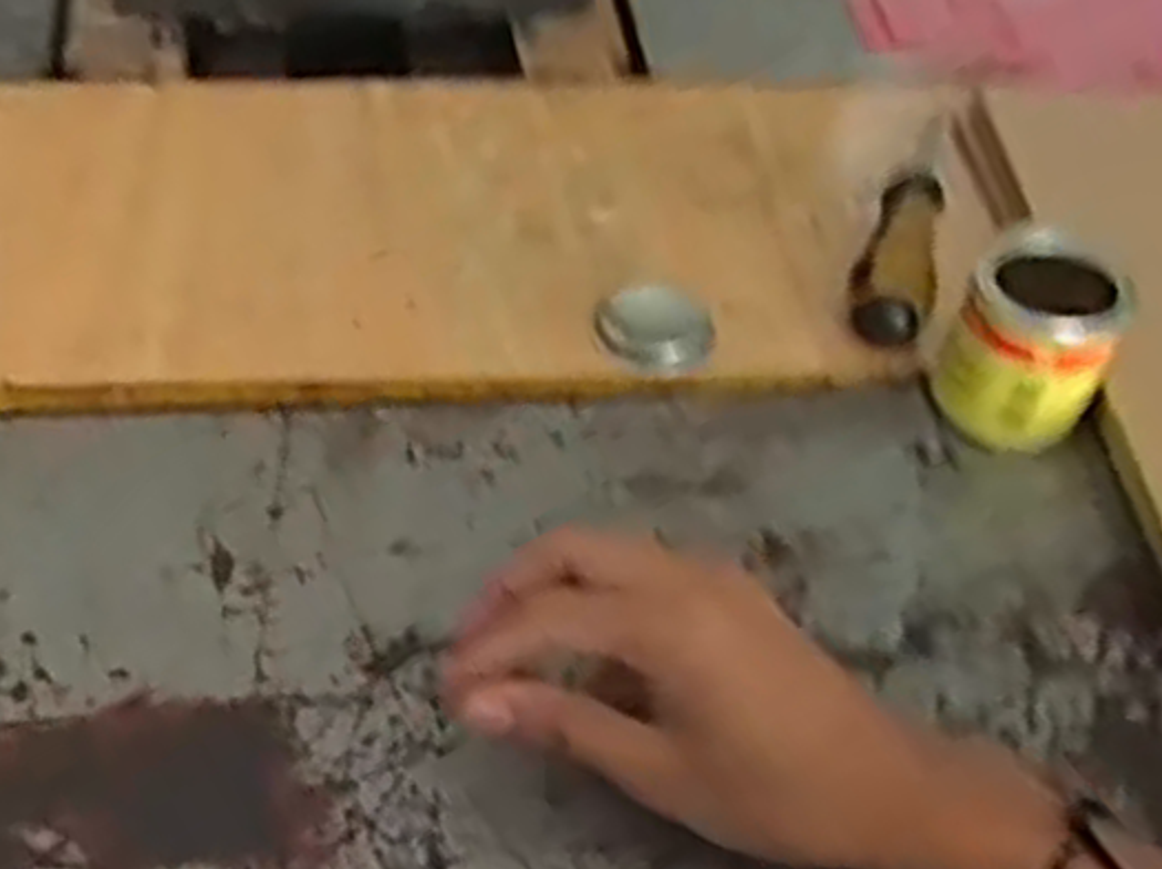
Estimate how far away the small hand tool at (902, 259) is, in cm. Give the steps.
Opposite edges: (906, 170), (888, 349)
Actual size parallel to the image plane ≈ 7.3 cm
Size in the image = √((906 − 888)² + (349 − 170)²) = 180 px
Focal length ≈ 1510 px
Distance = focal length × actual size / size in the image = 1510 × 7.3 / 180 = 61.2 cm
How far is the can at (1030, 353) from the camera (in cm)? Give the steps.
Opposite edges: (1076, 244), (979, 447)
Actual size parallel to the image plane ≈ 8.4 cm
Size in the image = √((1076 − 979)² + (447 − 244)²) = 225 px
Distance = focal length × actual size / size in the image = 1510 × 8.4 / 225 = 56.4 cm
